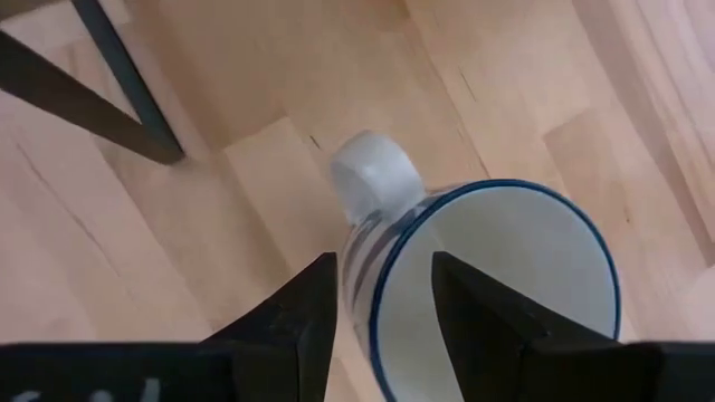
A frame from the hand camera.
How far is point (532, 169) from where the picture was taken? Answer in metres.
Depth: 0.231m.
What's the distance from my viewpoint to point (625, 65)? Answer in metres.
About 0.246m from the camera.
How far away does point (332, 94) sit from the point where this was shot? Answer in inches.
It's about 8.1in away.
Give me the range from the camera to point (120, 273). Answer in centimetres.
It's about 18.1cm away.
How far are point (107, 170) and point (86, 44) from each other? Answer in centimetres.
It comes to 6.5cm.
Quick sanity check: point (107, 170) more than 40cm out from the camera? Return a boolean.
false
